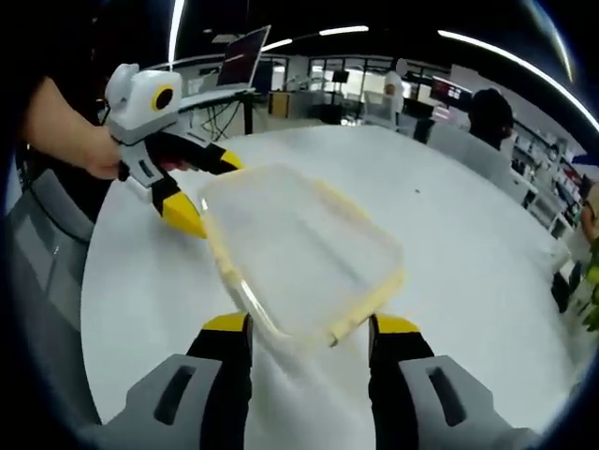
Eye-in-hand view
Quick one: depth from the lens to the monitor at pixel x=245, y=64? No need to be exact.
Looks like 48 centimeters.

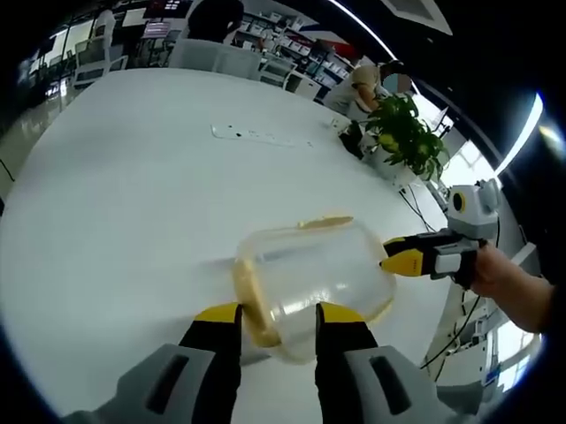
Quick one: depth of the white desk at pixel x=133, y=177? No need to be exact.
Looks like 19 centimeters.

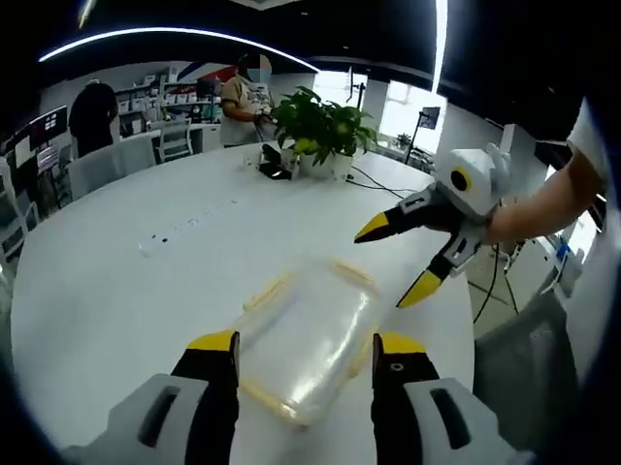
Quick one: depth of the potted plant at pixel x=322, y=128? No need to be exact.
Looks like 60 centimeters.

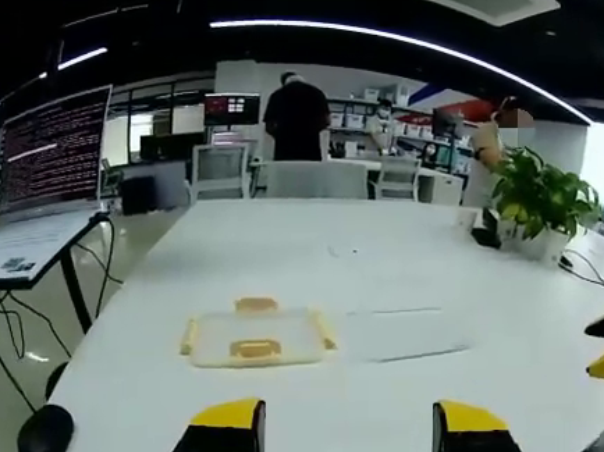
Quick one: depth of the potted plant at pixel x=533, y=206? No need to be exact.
Looks like 64 centimeters.

